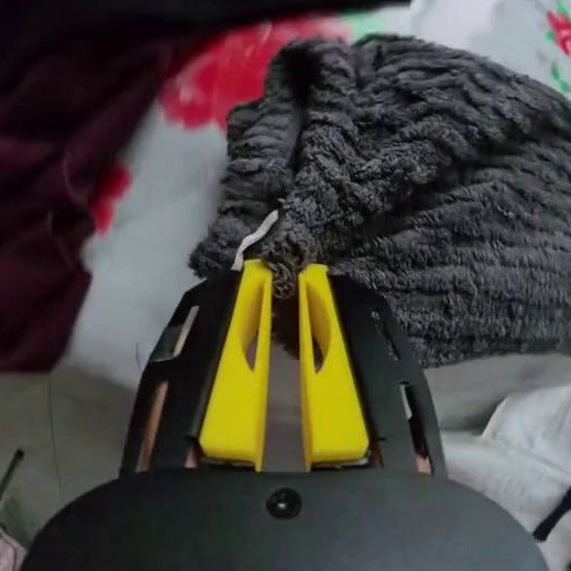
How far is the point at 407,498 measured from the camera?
0.048 meters

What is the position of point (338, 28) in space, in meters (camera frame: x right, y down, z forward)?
(0.059, -0.290, 0.273)

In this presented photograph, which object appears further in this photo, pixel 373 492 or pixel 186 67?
pixel 186 67

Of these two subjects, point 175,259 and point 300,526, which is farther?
point 175,259

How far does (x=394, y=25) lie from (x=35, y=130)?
1.287 feet

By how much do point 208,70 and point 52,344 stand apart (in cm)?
33.0

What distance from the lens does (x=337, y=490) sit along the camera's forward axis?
0.051 metres

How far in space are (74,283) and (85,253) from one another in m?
0.039

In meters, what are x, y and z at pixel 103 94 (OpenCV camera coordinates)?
(-0.170, -0.174, 0.224)

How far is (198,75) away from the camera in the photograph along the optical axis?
0.278 meters

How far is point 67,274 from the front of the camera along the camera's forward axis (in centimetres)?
25.5

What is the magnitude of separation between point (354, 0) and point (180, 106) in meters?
0.242

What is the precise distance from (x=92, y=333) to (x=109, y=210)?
131 millimetres

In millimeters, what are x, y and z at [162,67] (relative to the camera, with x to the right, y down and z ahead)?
(-120, -205, 237)

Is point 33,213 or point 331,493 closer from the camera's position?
point 331,493

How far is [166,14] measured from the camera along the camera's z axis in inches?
8.36

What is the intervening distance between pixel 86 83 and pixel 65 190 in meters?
0.099

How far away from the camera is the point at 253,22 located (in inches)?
10.63

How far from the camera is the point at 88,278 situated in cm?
28.4

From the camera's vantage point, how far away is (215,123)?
11.18 inches

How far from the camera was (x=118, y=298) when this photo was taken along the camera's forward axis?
0.293 m
